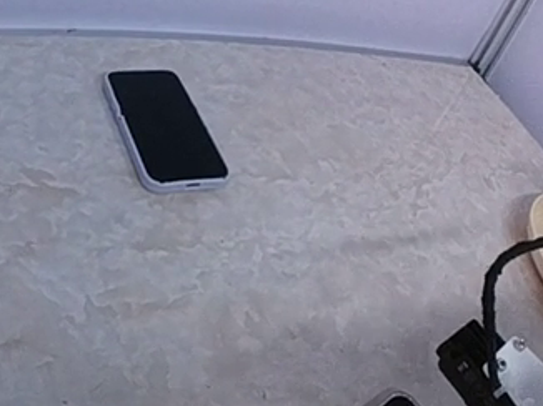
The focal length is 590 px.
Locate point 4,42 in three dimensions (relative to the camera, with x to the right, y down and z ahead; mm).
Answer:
(-257, -159, 517)

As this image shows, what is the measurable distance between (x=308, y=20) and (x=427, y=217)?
0.31m

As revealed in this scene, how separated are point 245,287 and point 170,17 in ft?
1.19

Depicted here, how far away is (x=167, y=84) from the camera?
0.54 metres

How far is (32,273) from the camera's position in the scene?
1.185 feet

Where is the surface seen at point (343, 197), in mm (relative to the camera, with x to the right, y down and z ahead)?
(66, -5, 530)

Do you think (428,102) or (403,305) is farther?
(428,102)

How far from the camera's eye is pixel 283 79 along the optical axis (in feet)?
2.08

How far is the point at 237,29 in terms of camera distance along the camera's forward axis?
27.31 inches

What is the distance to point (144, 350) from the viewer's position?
355mm

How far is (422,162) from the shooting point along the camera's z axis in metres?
0.62

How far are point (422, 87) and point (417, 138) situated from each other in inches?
5.06

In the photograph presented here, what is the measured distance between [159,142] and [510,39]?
669 millimetres

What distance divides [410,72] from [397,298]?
401 mm

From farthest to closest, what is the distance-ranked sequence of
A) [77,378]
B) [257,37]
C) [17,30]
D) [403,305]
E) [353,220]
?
[257,37], [17,30], [353,220], [403,305], [77,378]

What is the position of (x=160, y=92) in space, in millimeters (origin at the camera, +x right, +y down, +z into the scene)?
(-100, -101, 523)

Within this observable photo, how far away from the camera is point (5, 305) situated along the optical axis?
0.34 meters

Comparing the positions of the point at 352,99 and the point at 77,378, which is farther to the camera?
the point at 352,99

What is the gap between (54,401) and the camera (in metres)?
0.31

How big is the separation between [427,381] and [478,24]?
63.7 cm

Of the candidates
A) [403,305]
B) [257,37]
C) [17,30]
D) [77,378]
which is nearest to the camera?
[77,378]

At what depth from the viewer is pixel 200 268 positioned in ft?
1.36
